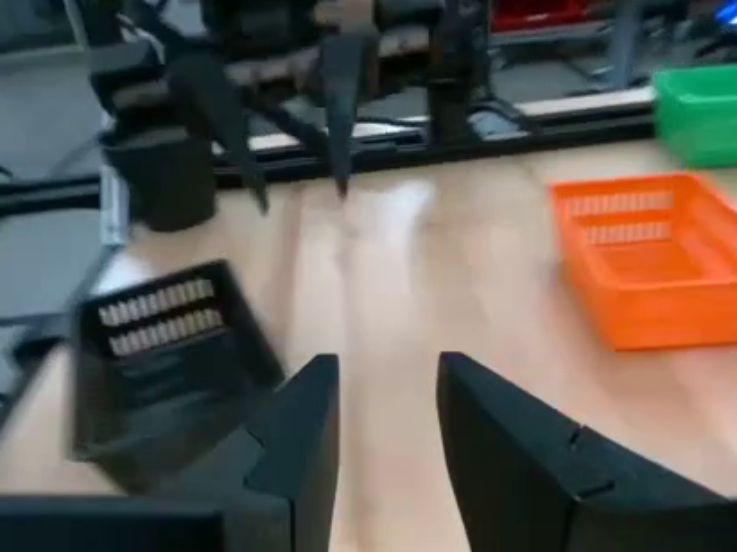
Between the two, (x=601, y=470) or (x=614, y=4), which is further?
(x=614, y=4)

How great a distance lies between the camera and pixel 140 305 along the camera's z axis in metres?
0.398

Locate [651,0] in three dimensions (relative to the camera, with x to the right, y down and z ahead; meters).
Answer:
(1.081, -1.055, 2.294)

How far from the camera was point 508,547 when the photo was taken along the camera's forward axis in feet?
0.249

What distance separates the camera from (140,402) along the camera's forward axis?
0.367 m

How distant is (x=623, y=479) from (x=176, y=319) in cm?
38.5

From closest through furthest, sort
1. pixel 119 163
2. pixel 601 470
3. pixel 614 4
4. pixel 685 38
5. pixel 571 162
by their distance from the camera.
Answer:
pixel 601 470 < pixel 119 163 < pixel 571 162 < pixel 614 4 < pixel 685 38

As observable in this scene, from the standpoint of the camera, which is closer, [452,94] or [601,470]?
[601,470]

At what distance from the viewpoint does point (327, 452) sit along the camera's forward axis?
3.04 inches

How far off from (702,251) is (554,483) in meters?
0.429

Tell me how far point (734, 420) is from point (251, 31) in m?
0.320

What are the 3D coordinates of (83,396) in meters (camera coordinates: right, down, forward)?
(-0.158, 0.067, 0.312)

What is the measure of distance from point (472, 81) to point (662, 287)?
384mm

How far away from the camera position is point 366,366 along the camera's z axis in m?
0.380

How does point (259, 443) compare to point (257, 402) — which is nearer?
point (259, 443)

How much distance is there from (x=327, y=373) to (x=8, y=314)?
237.7 cm

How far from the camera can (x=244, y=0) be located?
283 mm

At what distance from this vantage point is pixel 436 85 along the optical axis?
0.645 m

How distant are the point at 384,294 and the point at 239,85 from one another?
0.668 feet

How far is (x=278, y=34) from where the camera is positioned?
29.0cm

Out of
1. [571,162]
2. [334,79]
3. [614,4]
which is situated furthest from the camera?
[614,4]

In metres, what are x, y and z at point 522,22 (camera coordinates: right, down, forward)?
(0.930, -1.543, 3.601)

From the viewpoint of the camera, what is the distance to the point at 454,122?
659 millimetres
